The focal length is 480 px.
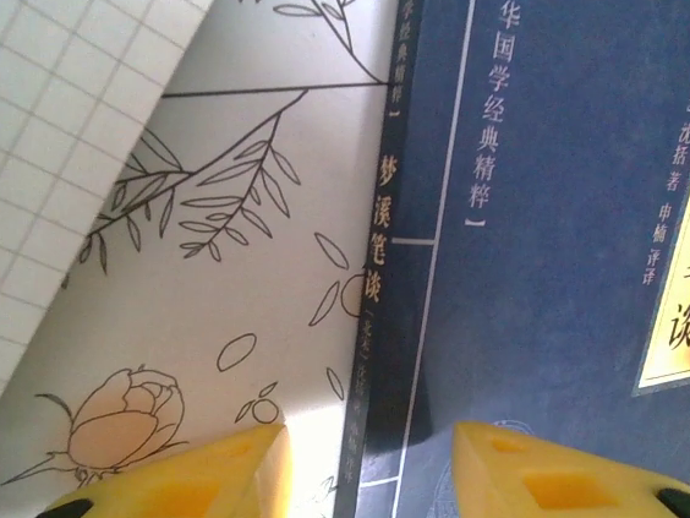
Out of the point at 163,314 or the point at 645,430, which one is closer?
the point at 163,314

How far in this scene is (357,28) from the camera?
8.1 cm

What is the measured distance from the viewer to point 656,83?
0.10 meters

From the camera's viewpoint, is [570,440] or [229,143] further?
[570,440]

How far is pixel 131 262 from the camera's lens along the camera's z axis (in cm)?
7.4

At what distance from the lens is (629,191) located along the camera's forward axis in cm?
10.7

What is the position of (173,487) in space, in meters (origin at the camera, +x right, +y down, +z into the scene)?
(-0.026, 0.035, 0.072)

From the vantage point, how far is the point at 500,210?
0.09 m

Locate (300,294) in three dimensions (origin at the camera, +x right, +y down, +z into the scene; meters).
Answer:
(-0.008, 0.007, 0.087)

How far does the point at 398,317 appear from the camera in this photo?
8.9cm

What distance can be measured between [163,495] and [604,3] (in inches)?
4.61

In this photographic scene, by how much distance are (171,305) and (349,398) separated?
40 mm

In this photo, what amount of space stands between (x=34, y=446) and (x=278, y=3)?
78 millimetres

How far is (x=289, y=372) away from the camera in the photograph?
9.0 cm

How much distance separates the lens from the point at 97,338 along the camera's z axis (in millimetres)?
74

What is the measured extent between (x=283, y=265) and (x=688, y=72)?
0.10m

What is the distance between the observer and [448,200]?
87 mm

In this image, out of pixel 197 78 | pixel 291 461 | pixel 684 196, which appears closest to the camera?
pixel 197 78

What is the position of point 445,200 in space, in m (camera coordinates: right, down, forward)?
(0.018, -0.011, 0.086)

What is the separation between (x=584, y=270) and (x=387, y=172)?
5.5cm

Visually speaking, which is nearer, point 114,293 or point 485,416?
point 114,293

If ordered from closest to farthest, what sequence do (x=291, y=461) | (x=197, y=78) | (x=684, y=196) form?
(x=197, y=78)
(x=291, y=461)
(x=684, y=196)

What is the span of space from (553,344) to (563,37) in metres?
0.07
